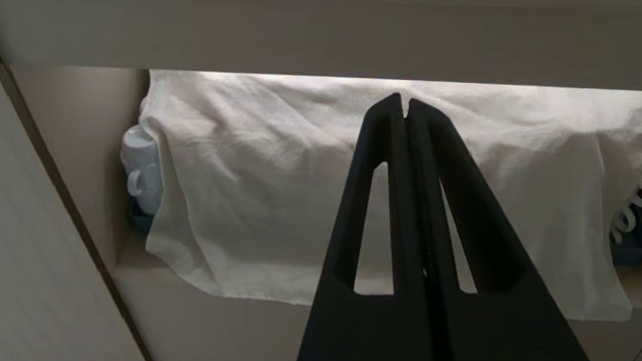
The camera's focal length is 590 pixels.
Operator: Do you think the point at (133,40) or the point at (519,4) is closer to the camera?
Robot: the point at (519,4)
Operator: How far back from the lens is the point at (421,37)? (Unit: mm) Roughly is fine. Write numbers in words.
Robot: five hundred twenty-one millimetres
Operator: Depth difference? the point at (621,202) vs. the point at (565,68). (Unit: mm) Roughly is fine. Write numbers in words.
Robot: two hundred seventy-one millimetres
